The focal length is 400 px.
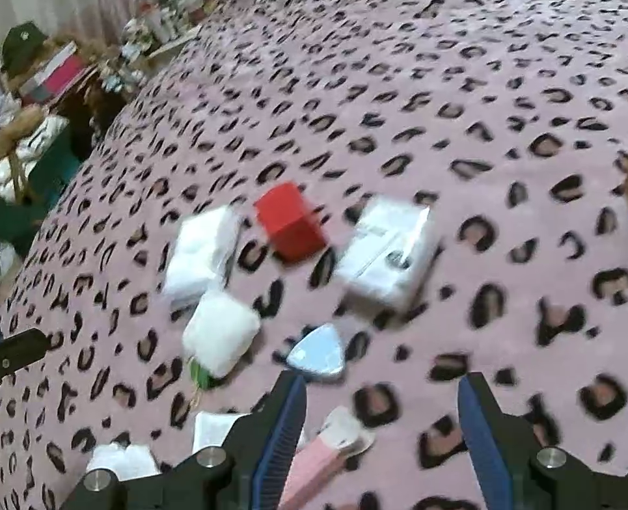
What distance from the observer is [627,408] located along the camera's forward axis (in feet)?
0.619

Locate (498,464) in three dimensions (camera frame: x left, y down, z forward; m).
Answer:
(-0.037, 0.044, 0.068)

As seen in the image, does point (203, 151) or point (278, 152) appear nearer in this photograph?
point (278, 152)

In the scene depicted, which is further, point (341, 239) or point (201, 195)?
point (201, 195)

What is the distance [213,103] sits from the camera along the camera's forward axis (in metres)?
0.650

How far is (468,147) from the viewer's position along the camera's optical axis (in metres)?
0.369

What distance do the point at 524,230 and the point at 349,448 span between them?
21.7cm

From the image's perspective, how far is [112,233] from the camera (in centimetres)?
51.3

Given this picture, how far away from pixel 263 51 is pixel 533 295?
752 mm

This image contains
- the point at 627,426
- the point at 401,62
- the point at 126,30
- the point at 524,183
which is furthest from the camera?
the point at 126,30

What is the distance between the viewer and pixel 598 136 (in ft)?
1.023

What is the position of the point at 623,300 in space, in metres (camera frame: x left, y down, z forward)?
(-0.227, 0.032, 0.230)

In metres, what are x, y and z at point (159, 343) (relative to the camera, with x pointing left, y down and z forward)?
(0.160, 0.086, 0.379)

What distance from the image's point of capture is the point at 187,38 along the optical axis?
5.094ft

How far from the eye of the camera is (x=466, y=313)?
27.8 centimetres

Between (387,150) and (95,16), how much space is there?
1.862 metres

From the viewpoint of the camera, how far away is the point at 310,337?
11.86 inches

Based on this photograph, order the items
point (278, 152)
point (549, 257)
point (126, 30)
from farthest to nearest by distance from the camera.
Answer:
point (126, 30) → point (278, 152) → point (549, 257)

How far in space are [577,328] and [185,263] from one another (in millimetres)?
342

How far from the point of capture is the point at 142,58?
160.6 cm

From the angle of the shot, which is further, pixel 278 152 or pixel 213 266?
pixel 278 152

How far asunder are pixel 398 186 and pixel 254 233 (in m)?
0.151

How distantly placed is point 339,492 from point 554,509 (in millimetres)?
224
